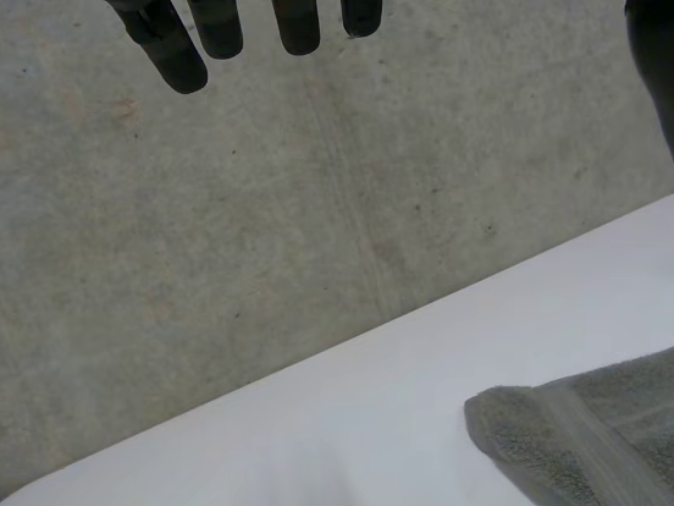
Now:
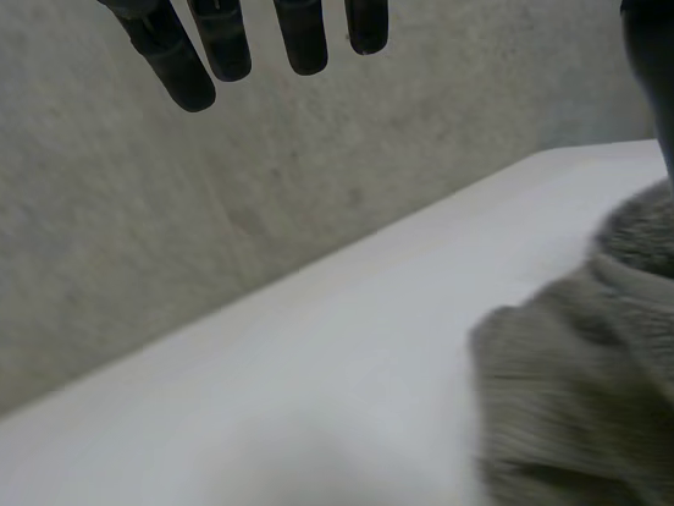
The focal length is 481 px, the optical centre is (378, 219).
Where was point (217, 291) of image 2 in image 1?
[358, 318]
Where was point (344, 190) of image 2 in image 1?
[480, 226]
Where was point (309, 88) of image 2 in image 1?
[452, 127]
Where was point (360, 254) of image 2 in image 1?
[496, 294]
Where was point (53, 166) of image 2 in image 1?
[230, 200]
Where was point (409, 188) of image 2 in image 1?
[543, 226]
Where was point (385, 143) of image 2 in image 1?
[521, 181]
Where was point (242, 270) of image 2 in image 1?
[381, 299]
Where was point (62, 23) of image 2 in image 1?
[246, 74]
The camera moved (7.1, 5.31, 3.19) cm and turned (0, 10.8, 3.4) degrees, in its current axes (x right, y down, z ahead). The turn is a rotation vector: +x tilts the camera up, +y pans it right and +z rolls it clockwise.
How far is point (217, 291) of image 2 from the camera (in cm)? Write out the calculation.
Match in image 1: (358, 318)
Lens distortion: small
Without the rotation = (358, 318) rotated by (0, -10.8, -3.4) degrees = (272, 324)
Shift in x = 272 - 217 = 55 px
Pixels from centre = 272 - 378 = -106 px
Depth = (focal length * move right - pixels from centre * move ahead) / shift = (481 * 7.1 - (-106) * 3.19) / 55 = (3415.1 - (-338.14)) / 55 = 3753.24 / 55 = 68.2 cm
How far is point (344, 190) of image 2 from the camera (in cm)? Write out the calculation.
Match in image 1: (480, 226)
Lens distortion: small
Without the rotation = (480, 226) rotated by (0, -10.8, -3.4) degrees = (388, 223)
Shift in x = 388 - 344 = 44 px
Pixels from centre = 388 - 378 = 10 px
Depth = (focal length * move right - pixels from centre * move ahead) / shift = (481 * 7.1 - 10 * 3.19) / 44 = (3415.1 - 31.9) / 44 = 3383.2 / 44 = 76.9 cm
